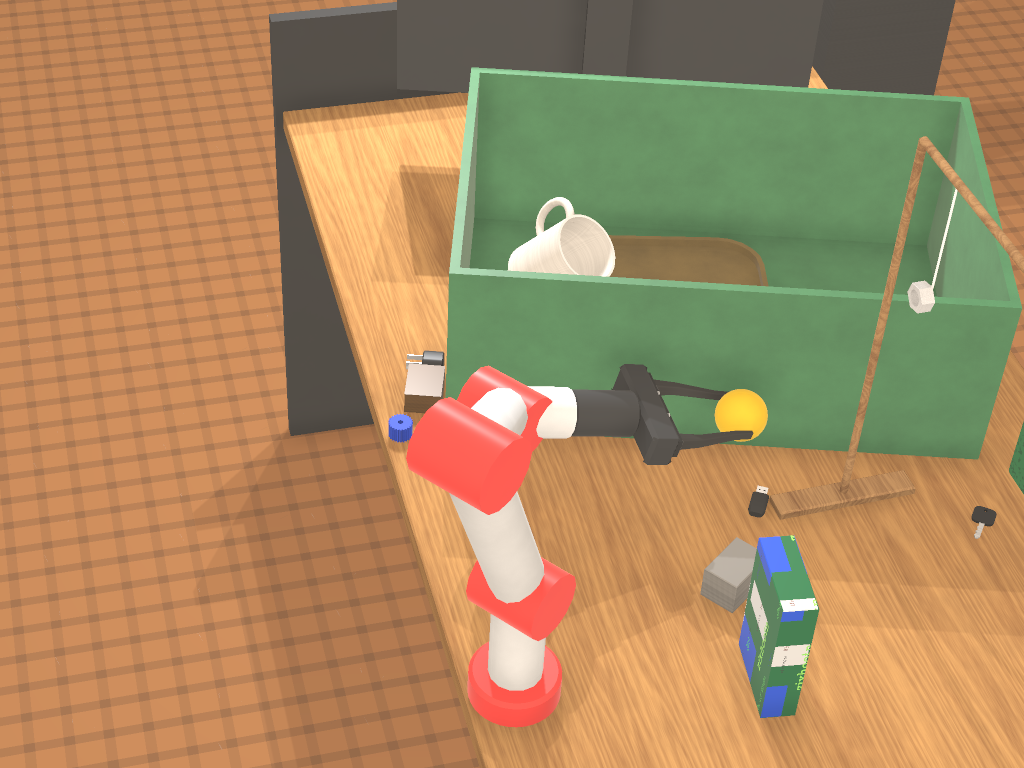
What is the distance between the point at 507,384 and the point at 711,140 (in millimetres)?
563

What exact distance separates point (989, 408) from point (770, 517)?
0.894ft

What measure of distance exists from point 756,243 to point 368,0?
1811 millimetres

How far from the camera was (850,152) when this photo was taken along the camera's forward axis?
7.576 ft

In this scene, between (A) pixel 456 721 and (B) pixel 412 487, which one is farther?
(A) pixel 456 721

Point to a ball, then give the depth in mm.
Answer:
(741,412), 1995 mm

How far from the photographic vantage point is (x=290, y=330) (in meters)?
2.825

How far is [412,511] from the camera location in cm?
201.1

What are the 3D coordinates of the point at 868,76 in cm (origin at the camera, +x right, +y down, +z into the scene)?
(63.7, -54.9, 335.9)

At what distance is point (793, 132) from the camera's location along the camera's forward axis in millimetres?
2293

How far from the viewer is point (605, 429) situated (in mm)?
1942

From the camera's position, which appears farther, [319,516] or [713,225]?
[319,516]

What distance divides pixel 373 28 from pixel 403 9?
0.163 metres

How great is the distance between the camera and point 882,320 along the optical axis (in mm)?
1880

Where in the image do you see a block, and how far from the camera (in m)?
(423, 387), 2.119 m

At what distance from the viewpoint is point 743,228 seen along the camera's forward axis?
2.393m

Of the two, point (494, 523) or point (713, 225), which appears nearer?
point (494, 523)

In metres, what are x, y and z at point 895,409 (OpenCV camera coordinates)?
(0.421, 0.028, 2.065)

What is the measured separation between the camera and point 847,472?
2.022 meters
